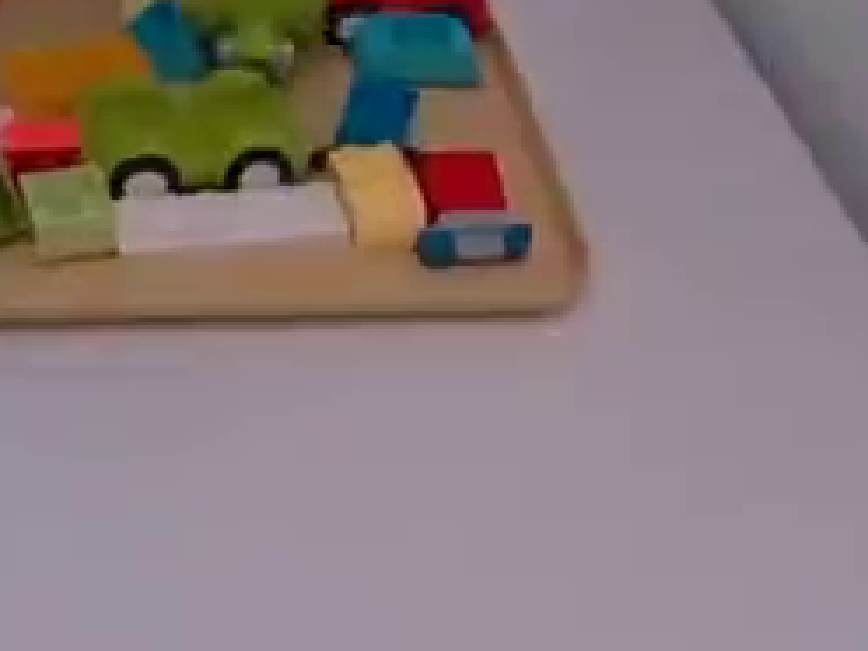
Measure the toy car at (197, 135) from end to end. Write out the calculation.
True size ≈ 8.7 cm
Edges: (91, 151), (296, 121)
Size in the image = √((296 - 91)² + (151 - 121)²) = 207 px
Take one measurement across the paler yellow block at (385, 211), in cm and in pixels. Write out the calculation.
True size ≈ 4.9 cm
Edges: (364, 147), (398, 250)
Size in the image = √((398 - 364)² + (250 - 147)²) = 108 px
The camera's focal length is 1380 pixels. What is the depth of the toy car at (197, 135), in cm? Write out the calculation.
Distance = focal length · true size / size in the image = 1380 · 8.7 / 207 = 58.0 cm
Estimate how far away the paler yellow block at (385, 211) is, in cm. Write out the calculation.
Distance = focal length · true size / size in the image = 1380 · 4.9 / 108 = 62.6 cm
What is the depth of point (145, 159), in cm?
56.5
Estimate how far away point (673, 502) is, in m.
0.519
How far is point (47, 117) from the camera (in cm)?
59.4
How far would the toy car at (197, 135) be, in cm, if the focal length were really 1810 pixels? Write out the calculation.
Distance = focal length · true size / size in the image = 1810 · 8.7 / 207 = 76.1 cm
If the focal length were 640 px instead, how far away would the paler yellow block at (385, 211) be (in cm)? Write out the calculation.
Distance = focal length · true size / size in the image = 640 · 4.9 / 108 = 29.0 cm
